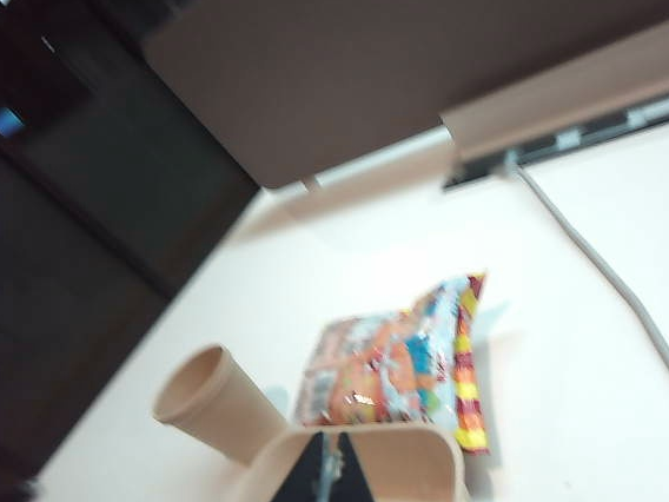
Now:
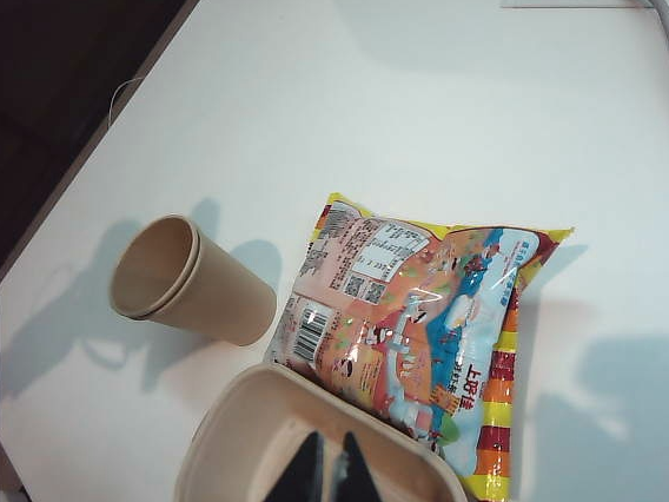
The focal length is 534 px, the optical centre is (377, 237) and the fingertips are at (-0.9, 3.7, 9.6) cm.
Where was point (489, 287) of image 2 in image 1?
[442, 308]
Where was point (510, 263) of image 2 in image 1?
[453, 293]
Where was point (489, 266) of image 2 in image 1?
[440, 299]
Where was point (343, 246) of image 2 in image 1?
[339, 333]
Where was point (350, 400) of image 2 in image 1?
[357, 424]
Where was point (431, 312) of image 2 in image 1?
[407, 336]
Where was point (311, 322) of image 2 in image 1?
[322, 384]
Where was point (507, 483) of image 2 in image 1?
[484, 435]
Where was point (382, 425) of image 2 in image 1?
[384, 424]
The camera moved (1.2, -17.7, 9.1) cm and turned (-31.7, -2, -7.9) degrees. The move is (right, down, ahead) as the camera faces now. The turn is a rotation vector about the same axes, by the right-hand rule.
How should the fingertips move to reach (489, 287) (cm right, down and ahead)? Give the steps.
Match in image 1: (442, 308)
Lens distortion: small
Without the rotation = (442, 308) rotated by (31.7, 2, 7.9) degrees = (478, 9)
Shift in y = 9 − 287 = -278 px
Pixels from centre = 9 − 237 = -228 px
Depth = (focal length × move down − pixels from centre × move ahead) ÷ shift = (534 × (-17.7) − (-228) × 9.1) ÷ (-278) = (-9451.8 − (-2074.8)) ÷ (-278) = -7377 ÷ (-278) = 26.5 cm
Right of the camera = (x − centre x) × depth ÷ focal length = (489 − 377) × 26.5 ÷ 534 = 5.6 cm
Down from the camera = (y − centre y) × depth ÷ focal length = (287 − 237) × 26.5 ÷ 534 = 2.5 cm
Offset = (right, down, depth) − fingertips = (5.6, 2.5, 26.5) − (-0.9, 3.7, 9.6) = (6.5, -1.2, 16.9) cm
Would closing now pinch that exact spot? no
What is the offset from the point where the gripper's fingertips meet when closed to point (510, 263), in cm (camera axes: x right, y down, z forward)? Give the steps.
Match in image 1: (453, 293)
Lens distortion: small
Without the rotation = (453, 293) rotated by (31.7, 2, 7.9) degrees = (494, -6)
Shift in y = -6 − 263 = -269 px
Pixels from centre = -6 − 237 = -243 px
Depth = (focal length × move down − pixels from centre × move ahead) ÷ shift = (534 × (-17.7) − (-243) × 9.1) ÷ (-269) = (-9451.8 − (-2211.3)) ÷ (-269) = -7240.5 ÷ (-269) = 26.9 cm
Right of the camera = (x − centre x) × depth ÷ focal length = (510 − 377) × 26.9 ÷ 534 = 6.7 cm
Down from the camera = (y − centre y) × depth ÷ focal length = (263 − 237) × 26.9 ÷ 534 = 1.3 cm
Offset = (right, down, depth) − fingertips = (6.7, 1.3, 26.9) − (-0.9, 3.7, 9.6) = (7.6, -2.4, 17.3) cm
Would closing now pinch that exact spot? no
